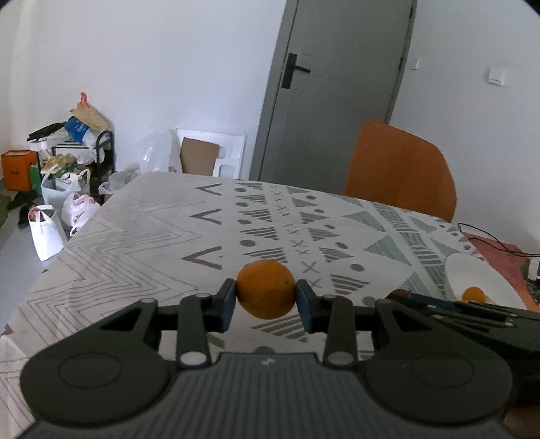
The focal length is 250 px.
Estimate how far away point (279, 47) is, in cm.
123.5
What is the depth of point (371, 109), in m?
1.481
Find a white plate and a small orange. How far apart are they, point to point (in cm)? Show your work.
White plate: pixel (465, 272), depth: about 29.4 cm
Small orange: pixel (265, 284), depth: about 13.1 cm
Difference across the image: about 31.1 cm
Depth difference = 29.4 - 13.1 = 16.3 cm
Total distance = sqrt(difference across the image^2 + depth difference^2) = sqrt(31.1^2 + 16.3^2) = 35.1 cm
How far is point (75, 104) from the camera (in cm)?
123.5
